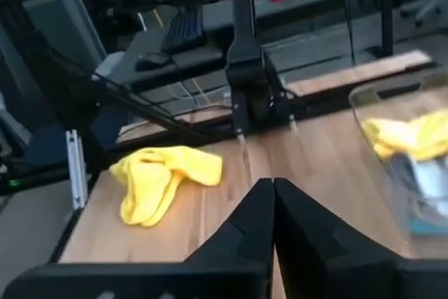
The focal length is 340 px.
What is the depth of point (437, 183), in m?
0.40
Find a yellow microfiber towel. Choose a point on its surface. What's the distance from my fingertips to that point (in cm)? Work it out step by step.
Where the fingertips would meet: at (275, 193), depth ≈ 10.9 cm
Yellow microfiber towel: at (152, 170), depth ≈ 54.8 cm
Forward = object depth - fingertip depth = 54.8 - 10.9 = 43.9 cm
Right of the fingertips ≈ -15.7 cm
Down from the fingertips ≈ 3.8 cm
Total distance = √(forward² + right² + down²) = √(43.9² + (-15.7)² + 3.8²) = 46.8 cm
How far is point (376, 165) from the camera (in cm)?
51.9
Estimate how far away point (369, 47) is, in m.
3.08
